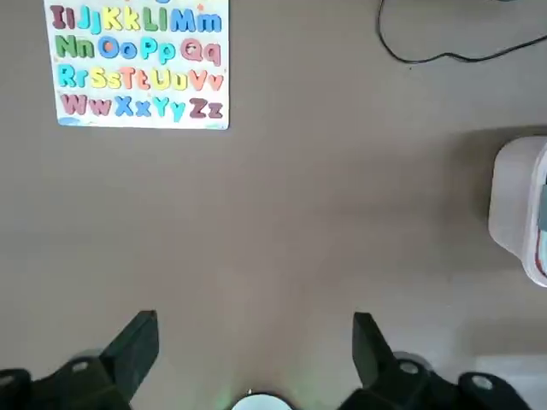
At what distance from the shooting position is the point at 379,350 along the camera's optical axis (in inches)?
4.24

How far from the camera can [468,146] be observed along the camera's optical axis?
57.4 centimetres

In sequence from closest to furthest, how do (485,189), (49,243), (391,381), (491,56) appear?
1. (391,381)
2. (491,56)
3. (485,189)
4. (49,243)

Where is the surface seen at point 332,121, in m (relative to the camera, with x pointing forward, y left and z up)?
(0.570, -0.100, 0.152)

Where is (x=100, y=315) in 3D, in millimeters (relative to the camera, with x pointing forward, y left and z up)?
(674, 358, -217)

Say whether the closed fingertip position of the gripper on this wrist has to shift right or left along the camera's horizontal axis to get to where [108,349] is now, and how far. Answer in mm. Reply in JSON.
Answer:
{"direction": "left", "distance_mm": 47}

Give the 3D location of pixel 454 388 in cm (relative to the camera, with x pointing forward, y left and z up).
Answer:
(9.5, -5.2, -5.2)

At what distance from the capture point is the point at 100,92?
565 mm

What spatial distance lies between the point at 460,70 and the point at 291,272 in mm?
457

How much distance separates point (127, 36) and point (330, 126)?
368 millimetres

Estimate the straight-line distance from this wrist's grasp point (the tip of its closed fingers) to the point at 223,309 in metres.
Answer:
0.54

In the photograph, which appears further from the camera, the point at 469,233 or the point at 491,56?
the point at 469,233

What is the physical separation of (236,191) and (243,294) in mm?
206

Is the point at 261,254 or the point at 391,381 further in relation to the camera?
the point at 261,254

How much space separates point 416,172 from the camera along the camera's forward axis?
1.929 feet

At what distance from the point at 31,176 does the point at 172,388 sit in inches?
20.29

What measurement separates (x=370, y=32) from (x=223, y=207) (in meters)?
0.39

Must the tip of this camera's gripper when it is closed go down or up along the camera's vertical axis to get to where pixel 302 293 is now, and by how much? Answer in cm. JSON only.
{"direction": "down", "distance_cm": 11.4}

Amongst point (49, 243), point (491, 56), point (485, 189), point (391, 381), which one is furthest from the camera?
point (49, 243)

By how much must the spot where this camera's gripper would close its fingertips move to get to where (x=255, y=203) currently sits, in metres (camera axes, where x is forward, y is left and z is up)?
(0.452, 0.028, 0.062)

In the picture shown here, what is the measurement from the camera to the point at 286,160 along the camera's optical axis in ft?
1.93

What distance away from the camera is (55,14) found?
1.768 ft

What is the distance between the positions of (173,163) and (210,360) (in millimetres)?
414

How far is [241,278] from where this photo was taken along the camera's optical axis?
64.6cm

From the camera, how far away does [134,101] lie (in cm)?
56.6

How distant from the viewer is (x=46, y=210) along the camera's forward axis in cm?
62.1

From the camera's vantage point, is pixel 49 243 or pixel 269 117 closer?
pixel 269 117
